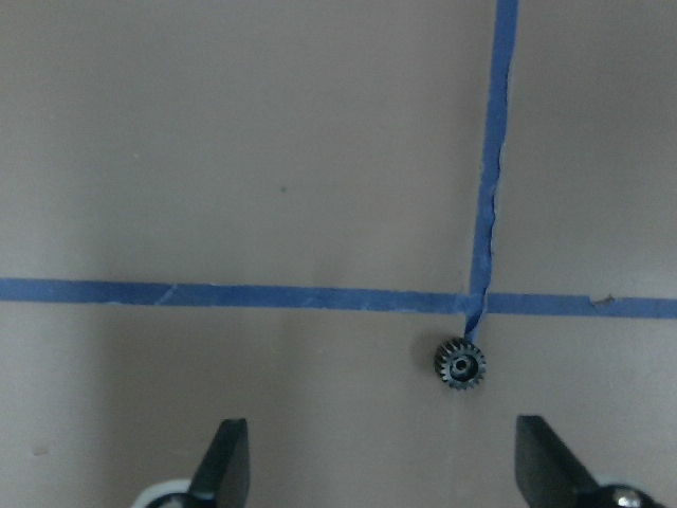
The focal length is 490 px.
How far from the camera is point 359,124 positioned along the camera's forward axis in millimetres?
214

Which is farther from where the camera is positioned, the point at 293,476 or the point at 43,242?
the point at 293,476

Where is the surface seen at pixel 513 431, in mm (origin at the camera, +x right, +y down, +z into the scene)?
(83, 85, 237)

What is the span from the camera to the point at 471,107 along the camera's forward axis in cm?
21.8

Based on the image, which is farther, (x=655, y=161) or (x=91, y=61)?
(x=655, y=161)

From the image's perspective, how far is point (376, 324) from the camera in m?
0.22

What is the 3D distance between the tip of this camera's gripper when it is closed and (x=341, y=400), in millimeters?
68

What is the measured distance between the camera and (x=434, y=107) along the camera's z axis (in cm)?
21.7

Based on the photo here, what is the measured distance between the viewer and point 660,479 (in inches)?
9.73

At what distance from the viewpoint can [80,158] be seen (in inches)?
8.06

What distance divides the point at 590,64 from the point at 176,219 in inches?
7.78

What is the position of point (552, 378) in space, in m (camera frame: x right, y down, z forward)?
(0.102, 0.059, 0.236)

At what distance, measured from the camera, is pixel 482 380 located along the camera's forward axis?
23.2cm

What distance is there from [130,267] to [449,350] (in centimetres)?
14.4

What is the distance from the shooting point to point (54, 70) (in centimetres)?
20.0

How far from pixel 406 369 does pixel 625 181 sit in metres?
0.14

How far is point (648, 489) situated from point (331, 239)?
0.21 m

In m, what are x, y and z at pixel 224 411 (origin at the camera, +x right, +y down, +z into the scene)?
(-0.053, 0.070, 0.222)

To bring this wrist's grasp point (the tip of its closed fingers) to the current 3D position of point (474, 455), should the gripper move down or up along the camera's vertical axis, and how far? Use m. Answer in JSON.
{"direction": "down", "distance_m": 0.039}

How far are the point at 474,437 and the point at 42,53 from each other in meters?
0.25

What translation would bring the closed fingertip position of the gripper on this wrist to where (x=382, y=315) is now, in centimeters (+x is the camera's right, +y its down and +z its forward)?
(0.6, -3.0, 6.4)

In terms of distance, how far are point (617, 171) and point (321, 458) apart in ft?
0.63

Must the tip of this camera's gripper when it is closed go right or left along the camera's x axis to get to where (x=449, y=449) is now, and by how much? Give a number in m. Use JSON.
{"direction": "right", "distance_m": 0.039}

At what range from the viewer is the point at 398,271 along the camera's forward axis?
0.22 metres
